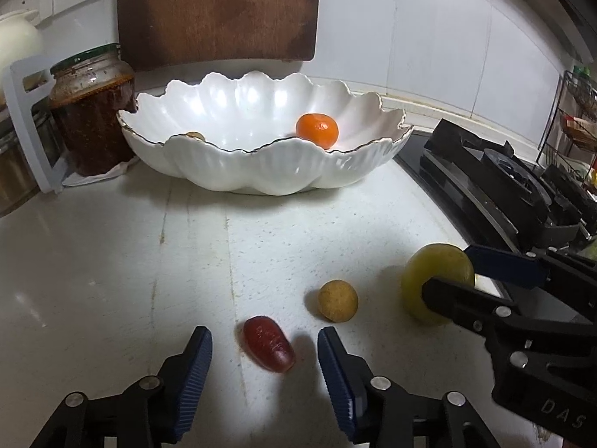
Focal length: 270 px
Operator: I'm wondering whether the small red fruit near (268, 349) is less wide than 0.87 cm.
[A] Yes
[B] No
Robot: [B] No
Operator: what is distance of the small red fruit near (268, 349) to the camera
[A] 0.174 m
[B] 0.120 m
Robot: [B] 0.120 m
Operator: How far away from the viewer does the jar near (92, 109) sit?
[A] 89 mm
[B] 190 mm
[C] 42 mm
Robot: [B] 190 mm
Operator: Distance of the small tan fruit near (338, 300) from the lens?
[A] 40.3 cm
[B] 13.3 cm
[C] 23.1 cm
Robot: [B] 13.3 cm
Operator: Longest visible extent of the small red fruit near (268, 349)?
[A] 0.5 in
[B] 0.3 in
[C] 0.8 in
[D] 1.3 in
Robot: [D] 1.3 in
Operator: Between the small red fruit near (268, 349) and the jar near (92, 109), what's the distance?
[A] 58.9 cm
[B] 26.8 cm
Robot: [B] 26.8 cm
